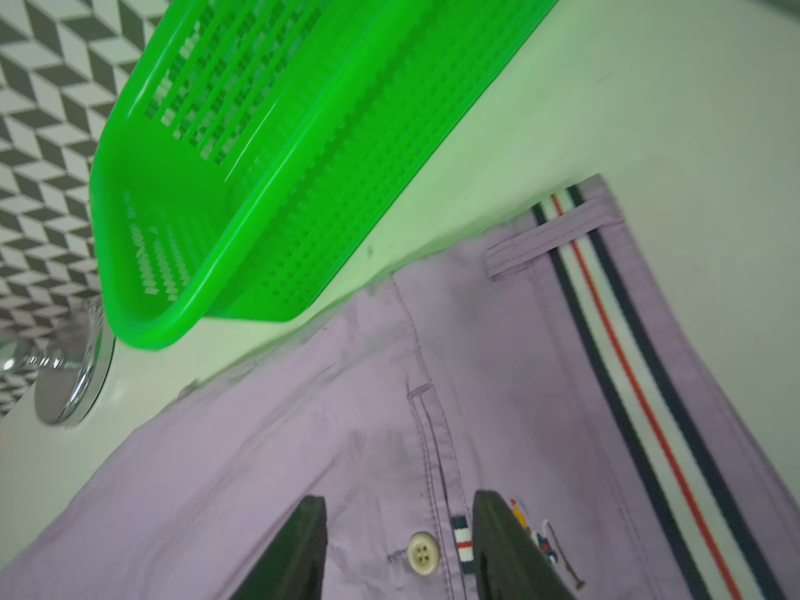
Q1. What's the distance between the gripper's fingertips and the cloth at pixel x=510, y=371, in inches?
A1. 3.8 in

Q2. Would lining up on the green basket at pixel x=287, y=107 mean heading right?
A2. No

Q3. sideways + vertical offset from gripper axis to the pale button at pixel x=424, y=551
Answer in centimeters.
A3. 2.3 cm right; 7.6 cm down

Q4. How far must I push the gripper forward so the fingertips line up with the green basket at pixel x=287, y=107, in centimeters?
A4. 29.7 cm

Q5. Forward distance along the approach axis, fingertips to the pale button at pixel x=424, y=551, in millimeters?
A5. 31 mm

